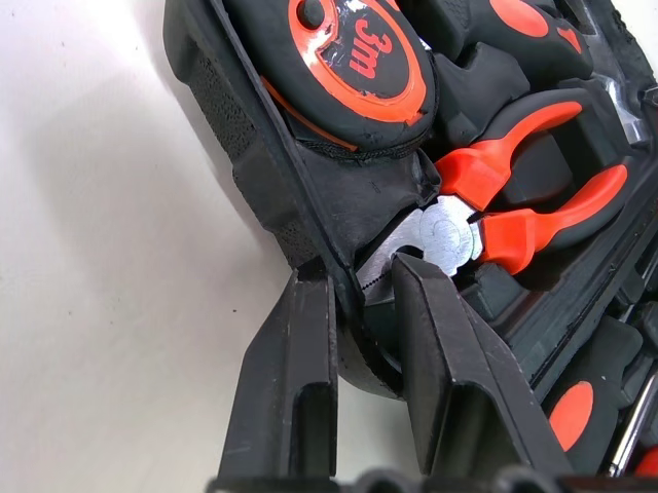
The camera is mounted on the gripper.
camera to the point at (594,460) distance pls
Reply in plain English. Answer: About 4.9 inches from the camera.
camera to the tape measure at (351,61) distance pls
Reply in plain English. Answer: About 4.0 inches from the camera.
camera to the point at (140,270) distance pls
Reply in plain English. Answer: About 3.8 inches from the camera.
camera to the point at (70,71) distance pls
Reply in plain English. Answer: About 4.0 inches from the camera.
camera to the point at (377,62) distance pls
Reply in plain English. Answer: About 4.2 inches from the camera.
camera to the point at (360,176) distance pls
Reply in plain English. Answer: About 4.2 inches from the camera.
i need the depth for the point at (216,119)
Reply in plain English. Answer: It's about 4.0 inches away.
